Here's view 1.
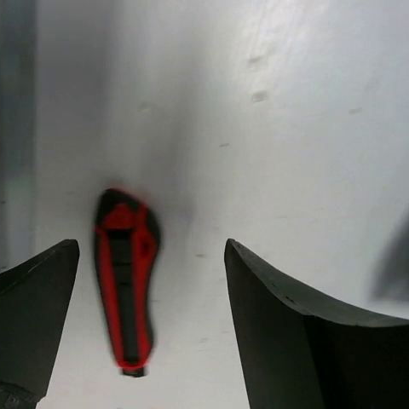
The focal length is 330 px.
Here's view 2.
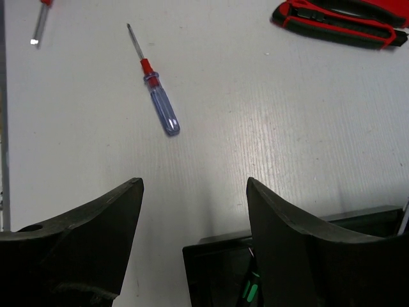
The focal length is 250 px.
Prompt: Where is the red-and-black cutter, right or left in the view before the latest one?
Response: Left

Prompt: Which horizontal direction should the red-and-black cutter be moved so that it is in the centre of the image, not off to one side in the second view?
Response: Left

